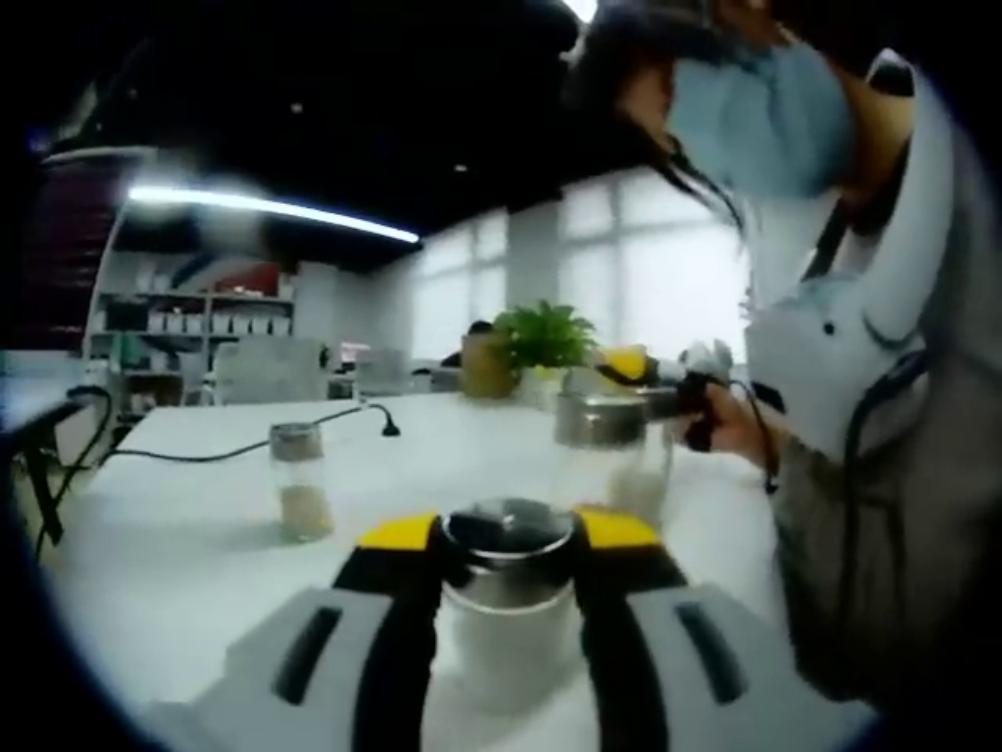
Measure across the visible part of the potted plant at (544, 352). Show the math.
Actual span ~ 31.2 cm
Edges: (509, 365), (591, 335)
Span in the image = sqrt((591 - 509)**2 + (365 - 335)**2) = 87 px
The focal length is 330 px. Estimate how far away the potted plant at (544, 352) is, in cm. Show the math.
Distance = focal length * actual span / span in the image = 330 * 31.2 / 87 = 118.3 cm
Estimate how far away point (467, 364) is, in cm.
128.7
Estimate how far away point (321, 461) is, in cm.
21.9
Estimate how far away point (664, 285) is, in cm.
236.8
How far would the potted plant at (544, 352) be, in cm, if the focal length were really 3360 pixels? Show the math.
Distance = focal length * actual span / span in the image = 3360 * 31.2 / 87 = 1205.0 cm
